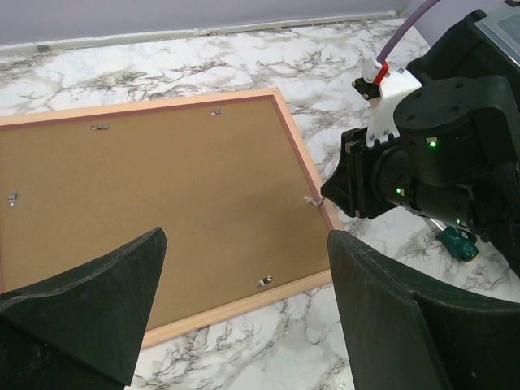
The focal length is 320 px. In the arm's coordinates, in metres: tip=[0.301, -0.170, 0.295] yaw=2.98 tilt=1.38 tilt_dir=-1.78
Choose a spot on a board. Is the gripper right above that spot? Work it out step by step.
Board: at (215, 170)
Where the gripper would land: (203, 319)
Offset right in the image ~ -0.001 m
Offset up in the image ~ 0.206 m
Image right, in the arm's axes = (cos(yaw), sin(yaw)) = (cos(2.98), sin(2.98)) = (-0.987, 0.161)
Image up, in the arm's axes = (-sin(yaw), cos(yaw)) = (-0.161, -0.987)
Move = offset right * image right + offset up * image up = -0.001 * (-0.987, 0.161) + 0.206 * (-0.161, -0.987) = (-0.032, -0.203) m
New position = tip + move = (0.301, -0.170) + (-0.032, -0.203) = (0.269, -0.373) m
Length of the move = sqrt((-0.032)**2 + (-0.203)**2) = 0.206 m
Lined up (within 0.02 m)? 0.206 >= 0.02, so no
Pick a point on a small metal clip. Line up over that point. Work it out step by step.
Small metal clip: at (11, 199)
Where the gripper would land: (203, 319)
Offset right in the image ~ -0.245 m
Offset up in the image ~ 0.128 m
Image right, in the arm's axes = (cos(yaw), sin(yaw)) = (cos(2.98), sin(2.98)) = (-0.987, 0.161)
Image up, in the arm's axes = (-sin(yaw), cos(yaw)) = (-0.161, -0.987)
Move = offset right * image right + offset up * image up = -0.245 * (-0.987, 0.161) + 0.128 * (-0.161, -0.987) = (0.221, -0.166) m
New position = tip + move = (0.301, -0.170) + (0.221, -0.166) = (0.522, -0.336) m
Length of the move = sqrt(0.221**2 + (-0.166)**2) = 0.276 m
Lined up to begin with (within 0.02 m)? 0.276 >= 0.02, so no
